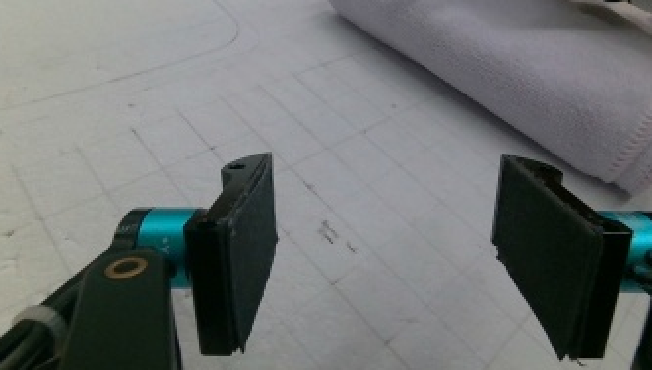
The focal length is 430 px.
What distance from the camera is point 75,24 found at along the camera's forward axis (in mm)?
204

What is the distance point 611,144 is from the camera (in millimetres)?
175

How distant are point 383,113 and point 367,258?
81 mm

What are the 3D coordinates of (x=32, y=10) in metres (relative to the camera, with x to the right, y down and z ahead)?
(-0.140, -0.084, 0.206)

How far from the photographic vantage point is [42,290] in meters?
0.121

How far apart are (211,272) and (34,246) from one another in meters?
0.088

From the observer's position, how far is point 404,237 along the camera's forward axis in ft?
0.508

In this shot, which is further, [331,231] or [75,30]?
[75,30]

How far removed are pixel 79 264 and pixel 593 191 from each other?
0.205 m

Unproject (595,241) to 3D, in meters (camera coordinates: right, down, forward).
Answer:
(0.043, 0.009, 0.066)

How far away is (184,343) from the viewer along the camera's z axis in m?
0.112

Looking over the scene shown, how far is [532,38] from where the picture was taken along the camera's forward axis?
0.198 metres

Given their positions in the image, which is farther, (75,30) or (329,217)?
(75,30)

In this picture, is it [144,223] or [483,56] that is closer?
[144,223]

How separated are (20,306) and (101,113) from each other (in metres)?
0.080

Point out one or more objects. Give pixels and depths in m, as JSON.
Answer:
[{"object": "towel", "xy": [519, 38], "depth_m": 0.198}]

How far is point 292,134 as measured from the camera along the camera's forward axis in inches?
7.08

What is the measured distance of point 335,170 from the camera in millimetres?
170
